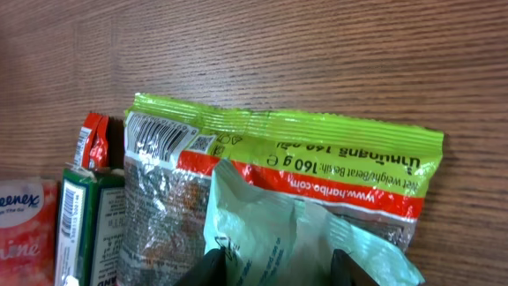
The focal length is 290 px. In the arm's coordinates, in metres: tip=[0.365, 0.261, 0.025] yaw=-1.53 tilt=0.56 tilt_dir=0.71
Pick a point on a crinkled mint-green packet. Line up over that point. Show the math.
Crinkled mint-green packet: pixel (279, 234)
Spot straight below the gripper: (277, 263)
Gap right in the picture ≈ 0.001 m
Gap up in the picture ≈ 0.010 m
Picture right, in the arm's axes = (cos(yaw), sin(yaw)) = (cos(-1.53), sin(-1.53)) = (0.041, -0.999)
Picture up, in the arm's axes = (-sin(yaw), cos(yaw)) = (0.999, 0.041)
Move = gap right × picture right + gap up × picture up = 0.001 × (0.041, -0.999) + 0.010 × (0.999, 0.041) = (0.010, -0.001) m
Goal = tip + move = (0.365, 0.261) + (0.010, -0.001) = (0.375, 0.260) m
Distance to move = √(0.010² + (-0.001)²) = 0.010 m
Lined up already (within 0.02 m)? 0.010 < 0.02, so yes
